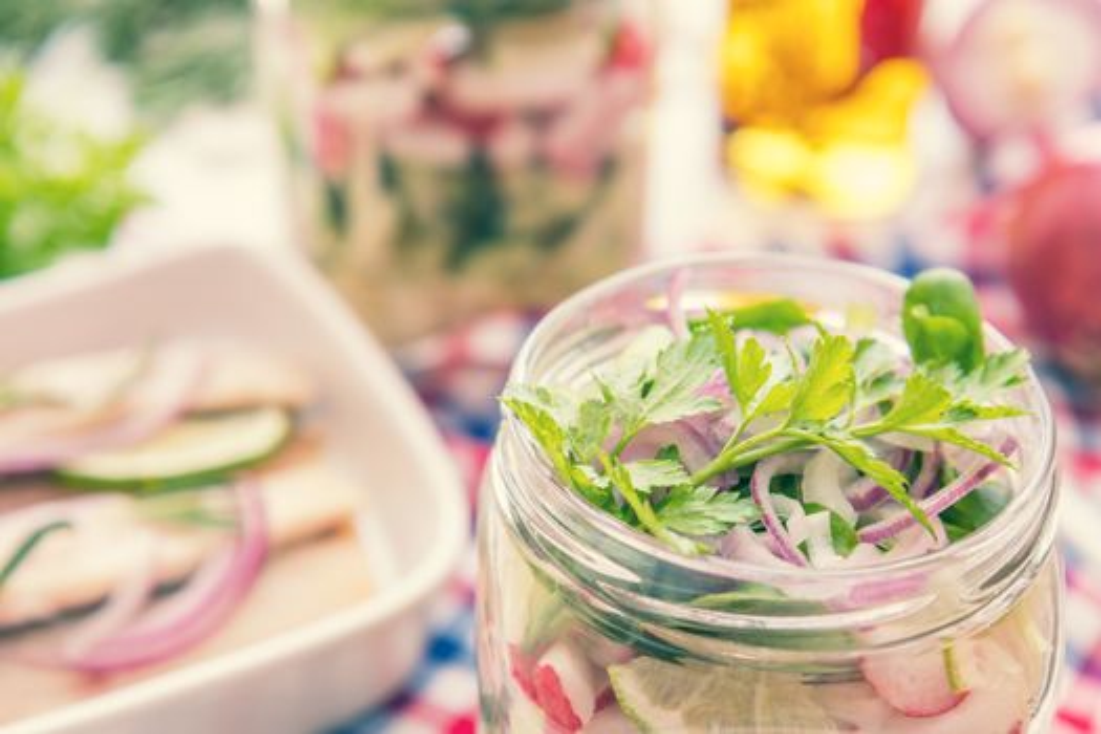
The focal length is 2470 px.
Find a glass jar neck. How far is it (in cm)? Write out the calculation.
Location: (753, 590)
Endpoints: (498, 451), (1018, 594)
Size in pixels = √((1018 - 498)² + (594 - 451)²) = 539 px
Physical size ≈ 8.6 cm
Depth = focal length · physical size / size in pixels = 2470 · 8.6 / 539 = 39.4 cm
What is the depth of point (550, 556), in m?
0.408
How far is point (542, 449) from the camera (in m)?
0.406
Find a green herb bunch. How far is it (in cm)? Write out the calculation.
Location: (772, 407)
Endpoints: (542, 449), (1024, 361)
Size in pixels = √((1024 - 542)² + (449 - 361)²) = 490 px
Physical size ≈ 8.0 cm
Depth = focal length · physical size / size in pixels = 2470 · 8.0 / 490 = 40.3 cm
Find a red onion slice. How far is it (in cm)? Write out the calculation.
Location: (189, 600)
Endpoints: (91, 674), (267, 531)
Size in pixels = √((267 - 91)² + (674 - 531)²) = 227 px
Physical size ≈ 4.9 cm
Depth = focal length · physical size / size in pixels = 2470 · 4.9 / 227 = 53.3 cm
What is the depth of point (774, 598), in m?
0.383
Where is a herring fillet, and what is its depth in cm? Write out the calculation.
Location: (126, 363)
Endpoints: (7, 376), (311, 378)
Size in pixels = √((311 - 7)² + (378 - 376)²) = 304 px
Physical size ≈ 7.5 cm
Depth = focal length · physical size / size in pixels = 2470 · 7.5 / 304 = 60.9 cm
